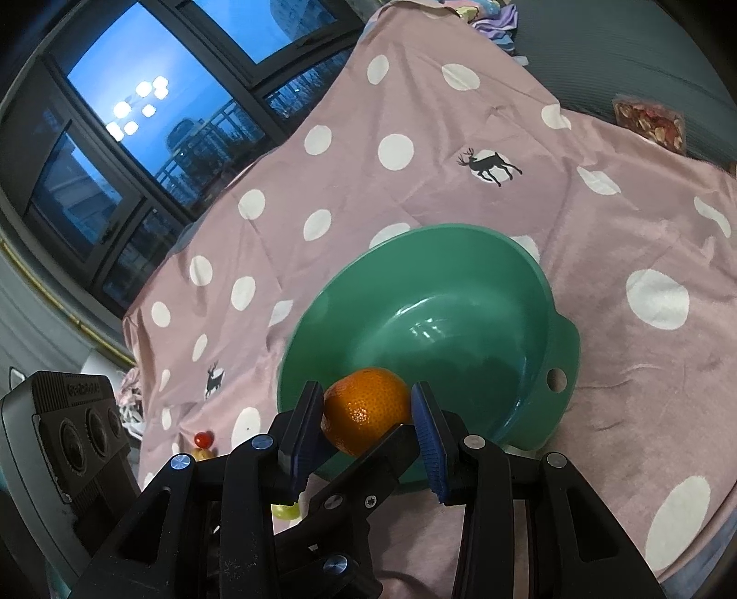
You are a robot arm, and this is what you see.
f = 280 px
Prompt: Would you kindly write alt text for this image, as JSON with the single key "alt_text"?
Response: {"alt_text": "A black robotic gripper holds an orange fruit by a green bowl on a pink cloth with white spots."}

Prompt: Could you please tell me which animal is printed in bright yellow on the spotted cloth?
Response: The animal printed on the cloth is actually dark rather than bright yellow, and it looks like a deer with antlers.

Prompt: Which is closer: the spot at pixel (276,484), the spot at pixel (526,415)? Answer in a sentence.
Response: It looks like the spot at pixel (276,484) is nearer.

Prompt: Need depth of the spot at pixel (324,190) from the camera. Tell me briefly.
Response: 0.511 m from the camera.

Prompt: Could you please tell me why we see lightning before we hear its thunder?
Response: Light travels much faster than sound, so the flash reaches us before the thunder does.

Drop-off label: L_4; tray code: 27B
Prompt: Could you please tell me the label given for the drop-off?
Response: The drop-off label is L_4.

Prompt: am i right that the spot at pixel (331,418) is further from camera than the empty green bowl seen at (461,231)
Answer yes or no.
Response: no

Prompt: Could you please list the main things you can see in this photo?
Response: I can see a black gripper, an orange fruit, a bowl, a small red round item, a polka-dot cloth, a clear package and a window.

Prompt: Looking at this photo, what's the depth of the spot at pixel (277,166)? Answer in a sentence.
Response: The depth is 0.540 m.

